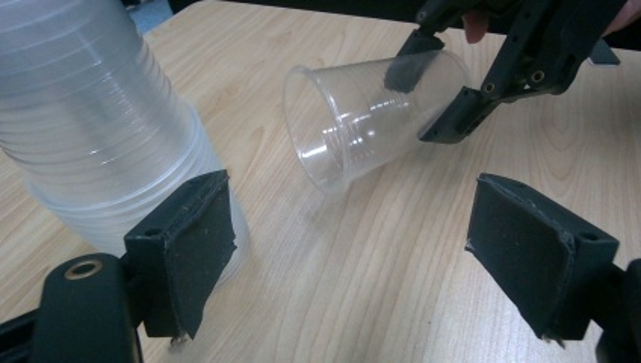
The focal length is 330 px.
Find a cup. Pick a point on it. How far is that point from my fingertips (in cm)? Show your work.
Where the fingertips would meet: at (350, 201), depth ~ 11.2 cm
Cup: at (359, 106), depth ~ 15.6 cm
Forward = object depth - fingertip depth = 15.6 - 11.2 = 4.4 cm
Right of the fingertips ~ 0.8 cm
Down from the fingertips ~ -4.2 cm
Total distance = sqrt(forward**2 + right**2 + down**2) = sqrt(4.4**2 + 0.8**2 + (-4.2)**2) = 6.1 cm
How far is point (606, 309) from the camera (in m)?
0.064
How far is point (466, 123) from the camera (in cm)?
17.8
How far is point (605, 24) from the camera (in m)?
0.136
